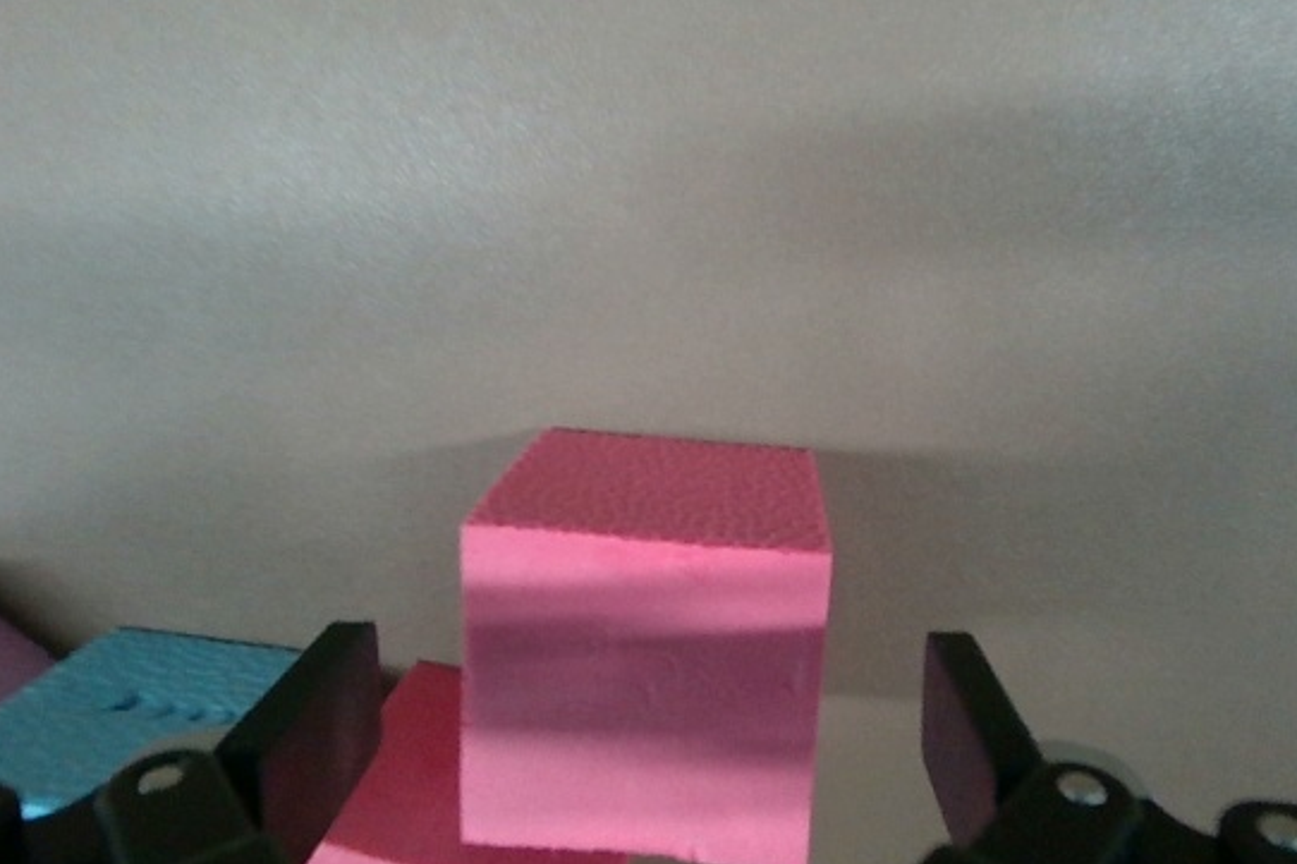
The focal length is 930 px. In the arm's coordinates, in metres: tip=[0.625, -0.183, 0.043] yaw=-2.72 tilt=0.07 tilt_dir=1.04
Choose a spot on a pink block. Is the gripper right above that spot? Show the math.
Pink block: at (647, 640)
Spot straight below the gripper: (652, 679)
Offset right in the image ≈ 0.001 m
Offset up in the image ≈ 0.013 m
Image right, in the arm's axes = (cos(yaw), sin(yaw)) = (cos(-2.72), sin(-2.72)) = (-0.912, -0.409)
Image up, in the arm's axes = (-sin(yaw), cos(yaw)) = (0.409, -0.912)
Move = offset right × image right + offset up × image up = 0.001 × (-0.912, -0.409) + 0.013 × (0.409, -0.912) = (0.004, -0.012) m
Goal = tip + move = (0.625, -0.183) + (0.004, -0.012) = (0.629, -0.195) m
Distance to move = √(0.004² + (-0.012)²) = 0.013 m
Lined up (within 0.02 m)? 0.013 < 0.02, so yes
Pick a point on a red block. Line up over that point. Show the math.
Red block: at (403, 824)
Spot straight below the gripper: (652, 679)
Offset right in the image ≈ -0.047 m
Offset up in the image ≈ -0.029 m
Image right, in the arm's axes = (cos(yaw), sin(yaw)) = (cos(-2.72), sin(-2.72)) = (-0.912, -0.409)
Image up, in the arm's axes = (-sin(yaw), cos(yaw)) = (0.409, -0.912)
Move = offset right × image right + offset up × image up = -0.047 × (-0.912, -0.409) + (-0.029) × (0.409, -0.912) = (0.031, 0.046) m
Goal = tip + move = (0.625, -0.183) + (0.031, 0.046) = (0.656, -0.137) m
Distance to move = √(0.031² + 0.046²) = 0.055 m
Lined up to begin with (within 0.02 m)? 0.055 ≥ 0.02, so no
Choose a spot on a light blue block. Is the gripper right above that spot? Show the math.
Light blue block: at (104, 692)
Spot straight below the gripper: (652, 679)
Offset right in the image ≈ -0.123 m
Offset up in the image ≈ -0.019 m
Image right, in the arm's axes = (cos(yaw), sin(yaw)) = (cos(-2.72), sin(-2.72)) = (-0.912, -0.409)
Image up, in the arm's axes = (-sin(yaw), cos(yaw)) = (0.409, -0.912)
Move = offset right × image right + offset up × image up = -0.123 × (-0.912, -0.409) + (-0.019) × (0.409, -0.912) = (0.104, 0.068) m
Goal = tip + move = (0.625, -0.183) + (0.104, 0.068) = (0.729, -0.115) m
Distance to move = √(0.104² + 0.068²) = 0.124 m
Lined up (within 0.02 m)? 0.124 ≥ 0.02, so no
